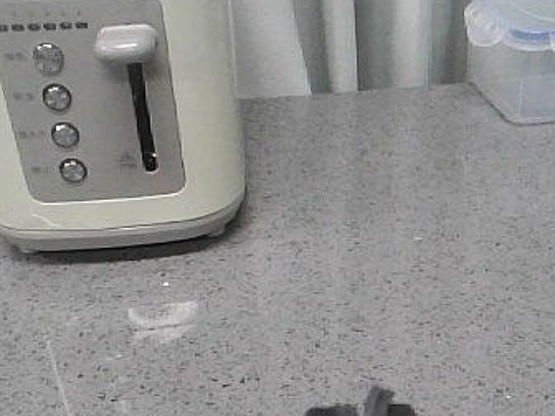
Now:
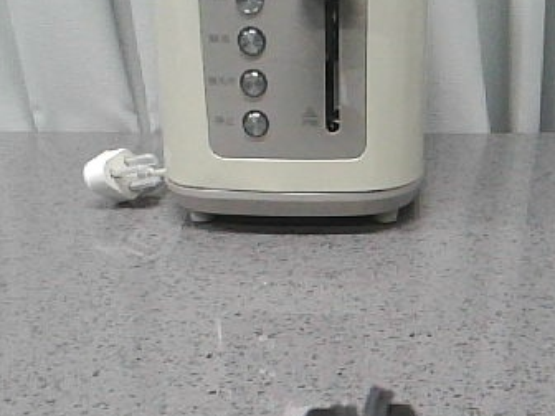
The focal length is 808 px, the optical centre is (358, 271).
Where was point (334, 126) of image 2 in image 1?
[152, 166]
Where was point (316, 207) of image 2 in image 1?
[145, 237]
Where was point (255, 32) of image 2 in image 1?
[59, 88]
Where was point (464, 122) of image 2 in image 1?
[286, 85]
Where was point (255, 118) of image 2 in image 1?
[71, 165]
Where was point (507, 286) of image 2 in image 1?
[325, 308]
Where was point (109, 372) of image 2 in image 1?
out of view
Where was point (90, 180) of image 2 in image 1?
out of view
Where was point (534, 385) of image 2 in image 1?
out of view
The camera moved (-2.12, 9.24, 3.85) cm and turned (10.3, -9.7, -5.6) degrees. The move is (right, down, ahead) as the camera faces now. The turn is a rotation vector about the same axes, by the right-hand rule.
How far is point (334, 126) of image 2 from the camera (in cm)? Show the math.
Match in image 1: (152, 166)
Lens distortion: small
Corrected for the turn = (152, 166) rotated by (-10.3, 9.7, 5.6) degrees = (298, 301)
Shift in y = 301 - 126 = 175 px
Pixels from centre = 301 - 271 = 30 px
Depth = (focal length * move down - pixels from centre * move ahead) / shift = (808 * 9.24 - 30 * 3.85) / 175 = (7465.92 - 115.5) / 175 = 7350.42 / 175 = 42.0 cm
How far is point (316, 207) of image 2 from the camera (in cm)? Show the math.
Match in image 1: (145, 237)
Lens distortion: small
Corrected for the turn = (145, 237) rotated by (-10.3, 9.7, 5.6) degrees = (283, 368)
Shift in y = 368 - 207 = 161 px
Pixels from centre = 368 - 271 = 97 px
Depth = (focal length * move down - pixels from centre * move ahead) / shift = (808 * 9.24 - 97 * 3.85) / 161 = (7465.92 - 373.45) / 161 = 7092.47 / 161 = 44.1 cm
